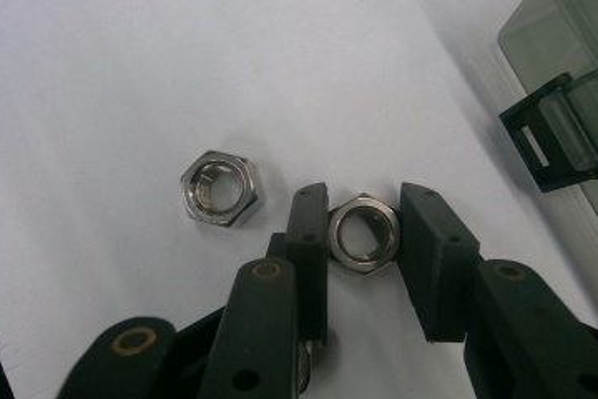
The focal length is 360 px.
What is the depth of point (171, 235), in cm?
11.2
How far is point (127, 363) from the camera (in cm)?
5.3
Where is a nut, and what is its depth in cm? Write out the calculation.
Pixel: (216, 165)
Edges: (181, 188), (261, 188)
Size in the image = 261 − 181 = 80 px
True size ≈ 2.2 cm
Depth = focal length × true size ÷ size in the image = 360 × 2.2 ÷ 80 = 9.9 cm
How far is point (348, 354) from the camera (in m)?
0.107
